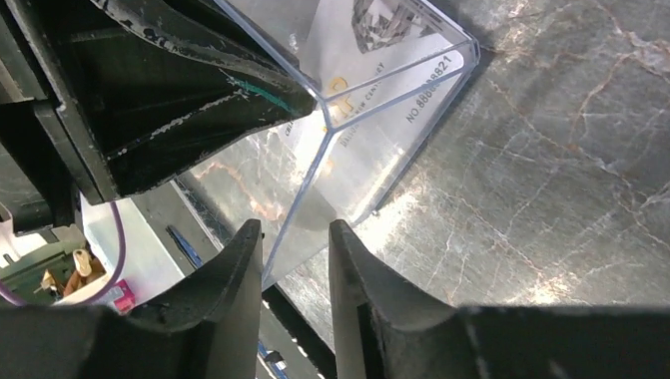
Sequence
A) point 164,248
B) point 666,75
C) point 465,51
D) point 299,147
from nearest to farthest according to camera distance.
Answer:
point 666,75 → point 465,51 → point 299,147 → point 164,248

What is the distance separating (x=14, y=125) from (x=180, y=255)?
12.33 inches

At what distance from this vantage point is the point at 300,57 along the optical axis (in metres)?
0.179

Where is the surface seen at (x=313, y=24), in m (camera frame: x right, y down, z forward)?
(-0.009, -0.064, 0.165)

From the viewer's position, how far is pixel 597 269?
12.8cm

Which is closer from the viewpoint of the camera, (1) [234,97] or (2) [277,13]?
(1) [234,97]

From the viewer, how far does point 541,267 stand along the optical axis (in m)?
0.140

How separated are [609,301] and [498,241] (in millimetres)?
33

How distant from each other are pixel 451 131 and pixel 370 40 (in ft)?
0.133

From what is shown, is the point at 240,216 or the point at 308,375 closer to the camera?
the point at 240,216

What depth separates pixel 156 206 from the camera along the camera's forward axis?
0.403 metres

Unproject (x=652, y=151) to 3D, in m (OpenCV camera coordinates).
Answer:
(0.074, -0.009, 0.106)

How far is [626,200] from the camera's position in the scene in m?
0.115

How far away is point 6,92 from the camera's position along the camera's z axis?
0.313ft

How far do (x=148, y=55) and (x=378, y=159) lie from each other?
0.284 ft

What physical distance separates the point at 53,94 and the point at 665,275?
16.2cm

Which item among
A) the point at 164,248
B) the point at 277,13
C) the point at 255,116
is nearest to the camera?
the point at 255,116

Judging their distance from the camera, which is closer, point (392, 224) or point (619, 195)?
point (619, 195)

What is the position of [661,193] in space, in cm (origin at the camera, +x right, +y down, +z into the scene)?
(7.8, 0.1, 10.9)

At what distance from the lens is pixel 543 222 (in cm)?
13.4

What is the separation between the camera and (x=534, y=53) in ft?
0.377

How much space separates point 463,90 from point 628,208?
53 mm

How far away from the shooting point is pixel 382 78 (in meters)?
0.146
